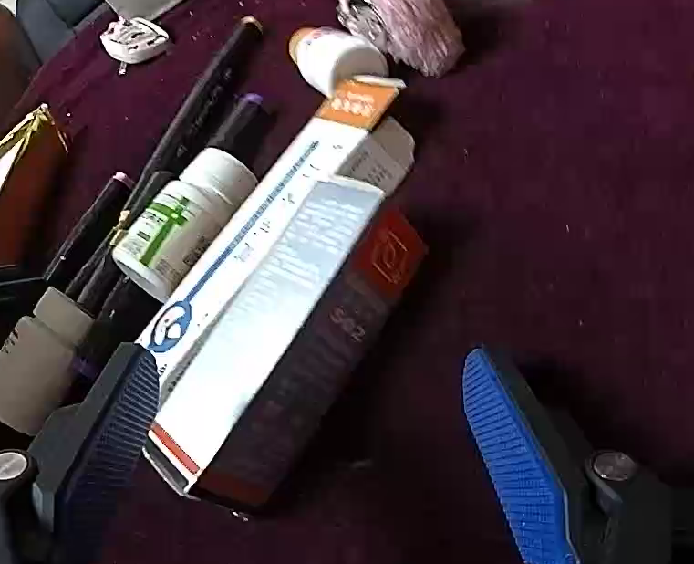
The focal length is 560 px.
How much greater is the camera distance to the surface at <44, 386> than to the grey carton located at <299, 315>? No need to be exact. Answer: 67 mm.
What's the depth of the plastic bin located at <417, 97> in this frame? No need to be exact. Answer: No plastic bin in this image.
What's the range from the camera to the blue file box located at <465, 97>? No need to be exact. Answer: No blue file box visible.
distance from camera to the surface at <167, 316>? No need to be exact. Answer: 171 mm.
